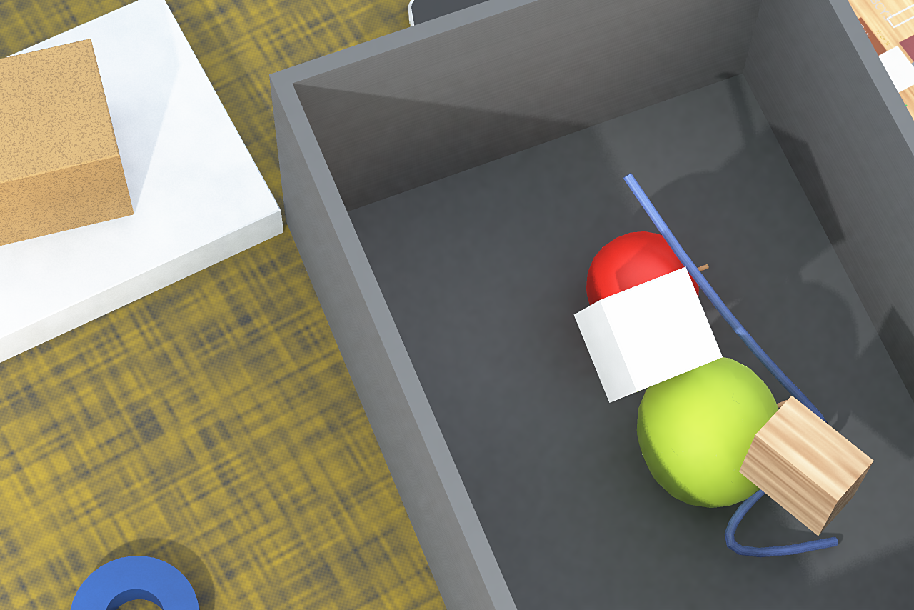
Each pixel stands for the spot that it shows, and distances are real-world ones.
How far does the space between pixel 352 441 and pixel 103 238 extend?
183mm

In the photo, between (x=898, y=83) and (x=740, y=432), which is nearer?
(x=740, y=432)

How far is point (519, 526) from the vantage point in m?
1.256

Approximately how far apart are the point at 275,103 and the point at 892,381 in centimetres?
38.7

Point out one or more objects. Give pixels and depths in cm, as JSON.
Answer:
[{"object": "block", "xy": [805, 465], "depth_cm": 114.8}]

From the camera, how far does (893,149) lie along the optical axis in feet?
3.903

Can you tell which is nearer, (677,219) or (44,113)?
(44,113)

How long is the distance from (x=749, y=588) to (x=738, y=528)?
0.035m

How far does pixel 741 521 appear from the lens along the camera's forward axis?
1.260 meters

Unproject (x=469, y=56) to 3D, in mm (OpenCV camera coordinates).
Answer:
(7, -134, 1226)

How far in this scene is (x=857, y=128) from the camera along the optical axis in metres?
1.228

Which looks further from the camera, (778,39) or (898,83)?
(898,83)

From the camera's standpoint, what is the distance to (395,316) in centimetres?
130.7

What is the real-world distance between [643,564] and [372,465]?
0.525ft

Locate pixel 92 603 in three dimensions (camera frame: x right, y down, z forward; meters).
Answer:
(-0.195, 0.160, 1.217)

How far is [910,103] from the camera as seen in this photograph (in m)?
2.141

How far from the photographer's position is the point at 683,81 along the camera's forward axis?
1356 mm

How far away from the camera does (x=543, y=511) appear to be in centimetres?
126.0
